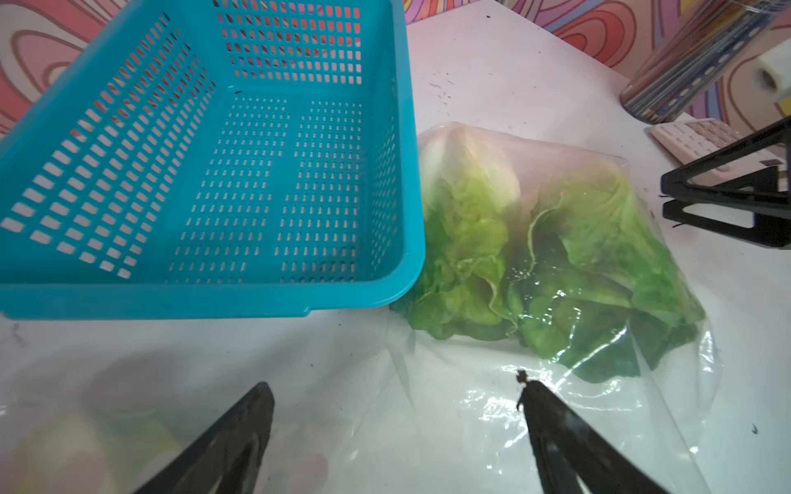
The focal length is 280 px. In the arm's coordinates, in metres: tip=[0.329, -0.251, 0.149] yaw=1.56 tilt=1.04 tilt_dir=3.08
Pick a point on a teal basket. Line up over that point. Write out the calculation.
Teal basket: pixel (210, 179)
Where the gripper would land: (380, 417)
Gap right in the picture ≈ -0.190 m
Gap up in the picture ≈ 0.206 m
Picture right, in the arm's axes = (cos(yaw), sin(yaw)) = (cos(1.56), sin(1.56)) = (0.011, 1.000)
Picture up, in the arm's axes = (-sin(yaw), cos(yaw)) = (-1.000, 0.011)
Move = gap right · picture right + gap up · picture up = -0.190 · (0.011, 1.000) + 0.206 · (-1.000, 0.011) = (-0.208, -0.188) m
Target = tip + move = (0.329, -0.251) + (-0.208, -0.188) = (0.121, -0.439) m
Length of the move = √((-0.208)² + (-0.188)²) = 0.280 m
Already lined up (within 0.02 m)? 0.280 ≥ 0.02, so no
